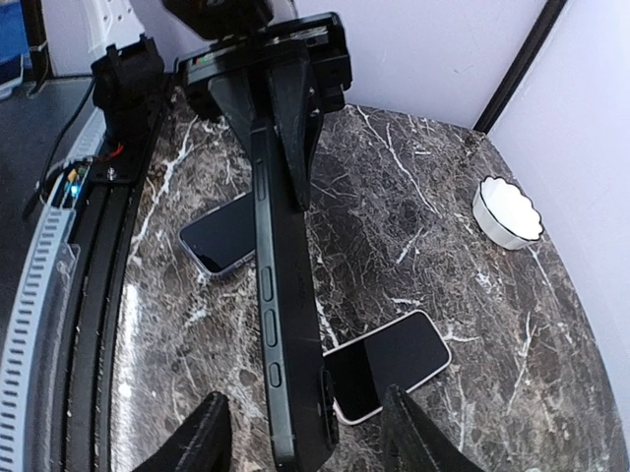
Prompt: I'd like the distance from the camera to pixel 197,450. [cm] Digits only.
Response: 6.1

Prompt: depth from camera for pixel 594,327
[cm] Digits only.
Response: 44.4

Prompt: Estimate the camera's range to pixel 201,191. [cm] Digits only.
Response: 41.1

